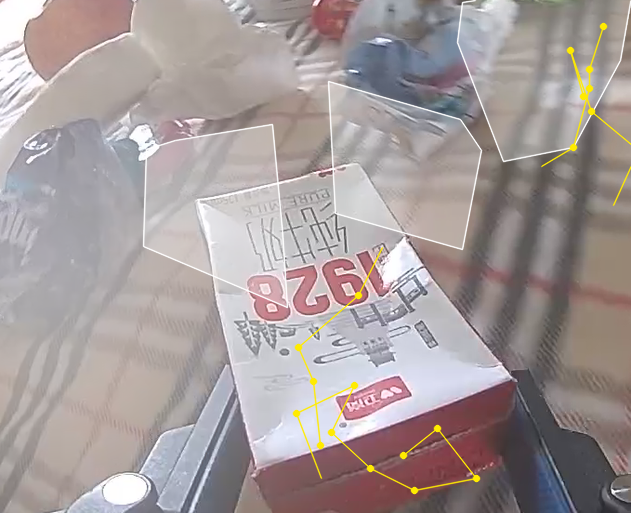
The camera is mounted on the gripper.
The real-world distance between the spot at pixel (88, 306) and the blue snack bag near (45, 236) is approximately 3.6 cm.
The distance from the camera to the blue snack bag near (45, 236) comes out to 19.0 cm.
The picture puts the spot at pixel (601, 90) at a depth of 18.9 cm.
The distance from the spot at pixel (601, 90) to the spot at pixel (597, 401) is 12.4 cm.
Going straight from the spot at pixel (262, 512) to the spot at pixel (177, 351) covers 6.5 cm.
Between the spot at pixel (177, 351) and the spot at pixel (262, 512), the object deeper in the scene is the spot at pixel (177, 351).
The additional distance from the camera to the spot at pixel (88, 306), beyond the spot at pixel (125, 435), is 4.1 cm.
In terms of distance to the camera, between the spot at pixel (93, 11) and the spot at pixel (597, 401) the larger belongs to the spot at pixel (93, 11).
